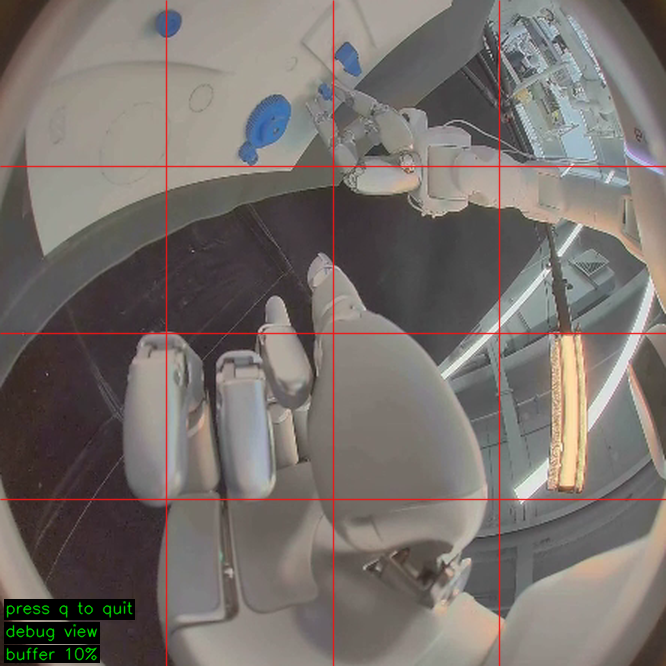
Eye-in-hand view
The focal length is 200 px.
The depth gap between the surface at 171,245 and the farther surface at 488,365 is one thousand nine hundred five millimetres.
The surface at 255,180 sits two hundred ninety-five millimetres from the camera.
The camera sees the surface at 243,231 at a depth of seven hundred twenty-four millimetres.
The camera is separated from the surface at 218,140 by one hundred sixty-four millimetres.
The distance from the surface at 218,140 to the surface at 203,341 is six hundred forty-eight millimetres.
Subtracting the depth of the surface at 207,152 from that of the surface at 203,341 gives five hundred three millimetres.
